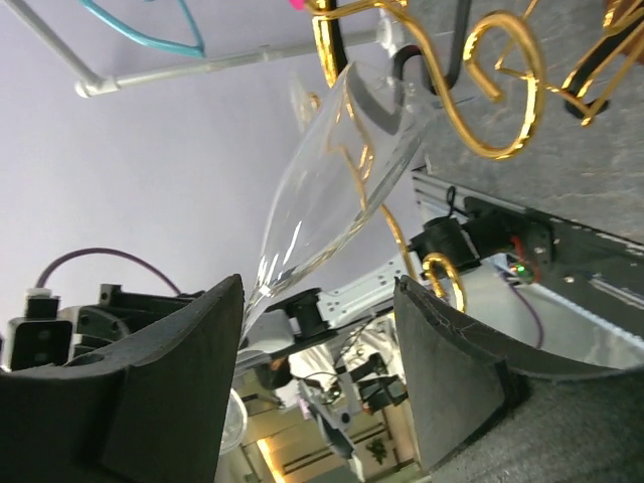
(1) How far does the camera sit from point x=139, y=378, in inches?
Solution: 2.6
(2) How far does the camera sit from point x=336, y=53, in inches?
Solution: 8.0
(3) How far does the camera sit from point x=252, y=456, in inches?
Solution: 188.5
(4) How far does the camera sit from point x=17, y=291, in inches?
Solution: 29.4
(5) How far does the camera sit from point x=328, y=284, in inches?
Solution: 36.0
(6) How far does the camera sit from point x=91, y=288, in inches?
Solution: 30.6
